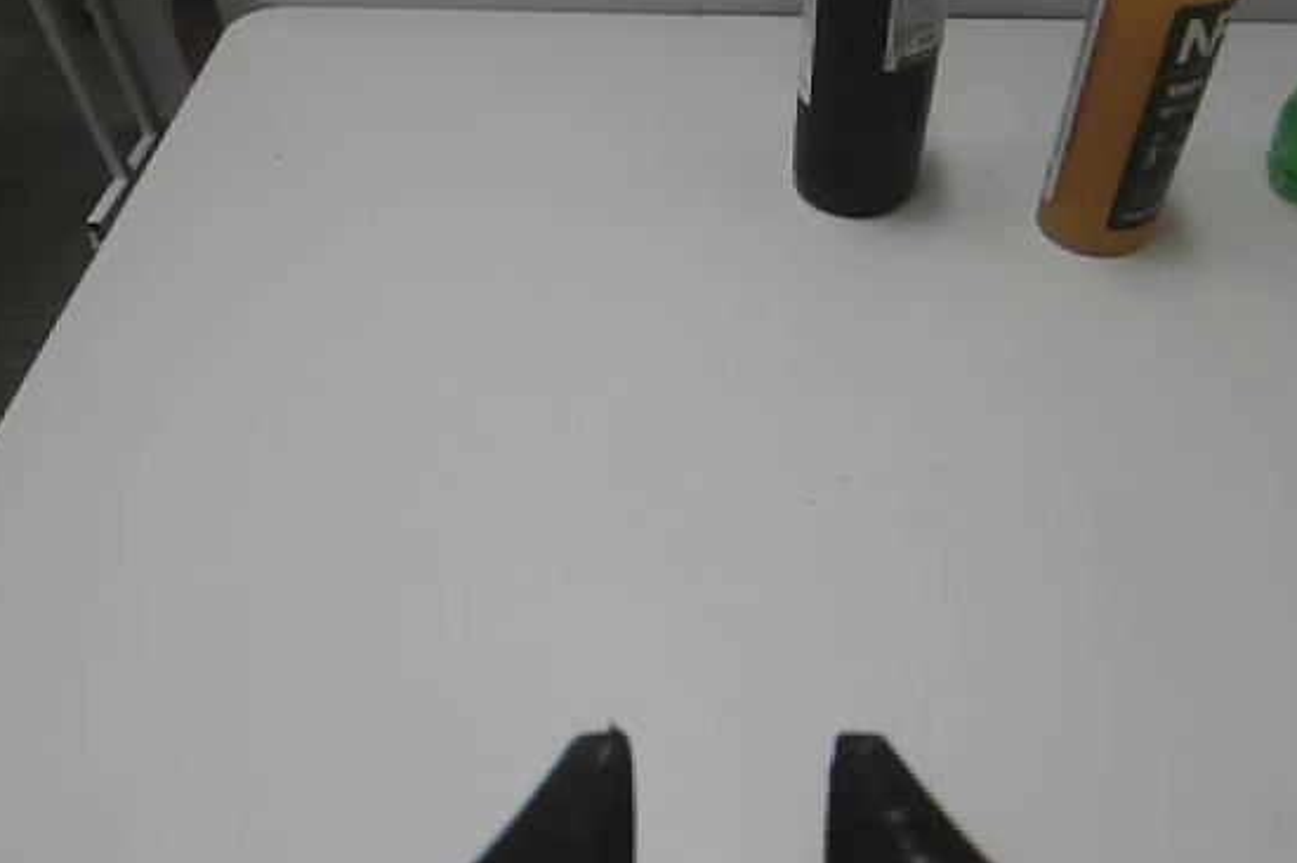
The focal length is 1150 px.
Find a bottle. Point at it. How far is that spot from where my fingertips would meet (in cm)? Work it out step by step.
Where the fingertips would meet: at (730, 826), depth ≈ 12.0 cm
Bottle: at (1151, 50), depth ≈ 45.6 cm
Ahead = object depth − fingertip depth = 45.6 − 12.0 = 33.6 cm
Right of the fingertips ≈ 17.0 cm
Down from the fingertips ≈ -21.3 cm
Straight-line distance = √(ahead² + right² + down²) = √(33.6² + 17.0² + (-21.3)²) = 43.3 cm
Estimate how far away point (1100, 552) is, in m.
0.424
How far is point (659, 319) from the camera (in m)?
0.504
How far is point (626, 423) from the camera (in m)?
0.463
